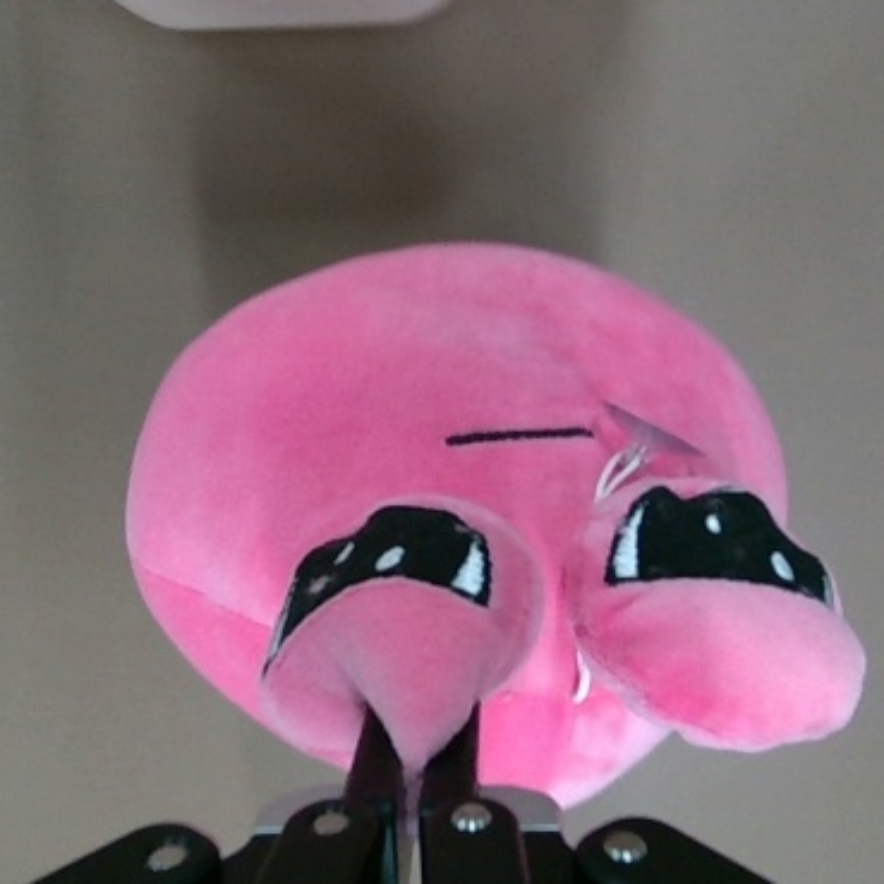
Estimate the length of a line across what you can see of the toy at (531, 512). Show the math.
Physical size ≈ 16.2 cm
Opposite edges: (154, 613), (776, 447)
Size in pixels = √((776 - 154)² + (613 - 447)²) = 644 px
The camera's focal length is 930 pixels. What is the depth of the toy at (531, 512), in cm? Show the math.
Depth = focal length × physical size / size in pixels = 930 × 16.2 / 644 = 23.4 cm
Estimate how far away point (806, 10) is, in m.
0.476
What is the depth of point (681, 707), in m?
0.164
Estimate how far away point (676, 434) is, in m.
0.216
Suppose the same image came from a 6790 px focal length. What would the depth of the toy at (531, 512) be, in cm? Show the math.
Depth = focal length × physical size / size in pixels = 6790 × 16.2 / 644 = 170.8 cm
